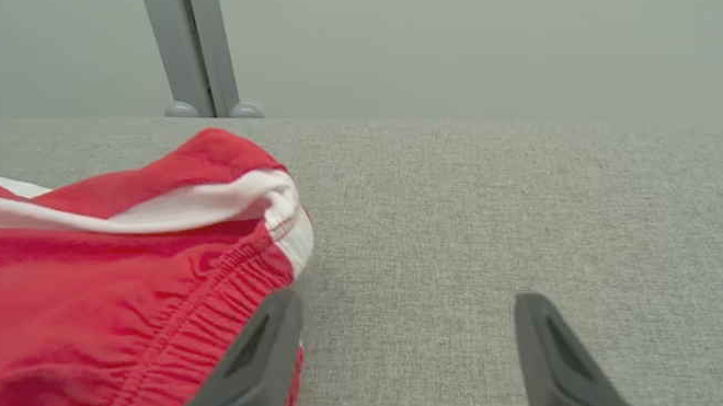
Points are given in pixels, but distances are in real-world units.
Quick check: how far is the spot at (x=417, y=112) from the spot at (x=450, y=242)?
~44.0 centimeters
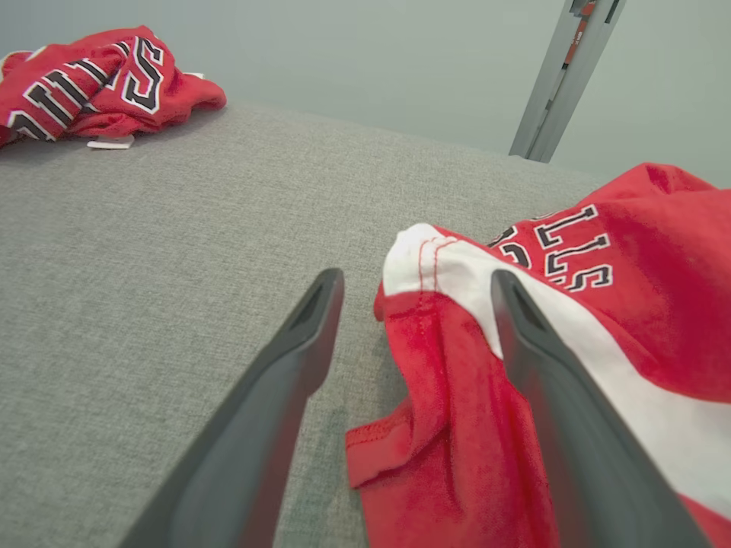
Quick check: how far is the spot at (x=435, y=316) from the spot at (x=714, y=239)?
~9.3 centimeters
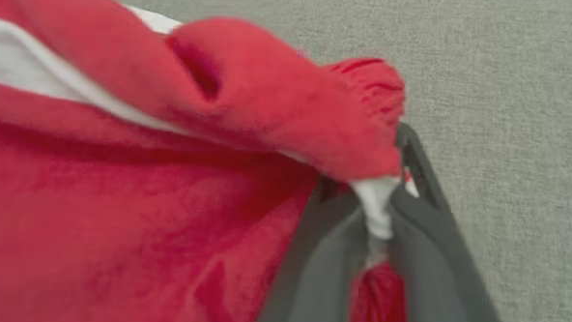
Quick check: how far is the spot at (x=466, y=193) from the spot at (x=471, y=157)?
~1.7 centimeters
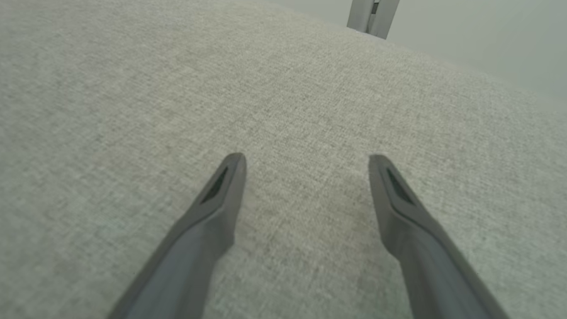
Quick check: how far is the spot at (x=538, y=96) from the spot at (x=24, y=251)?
~27.7 centimeters
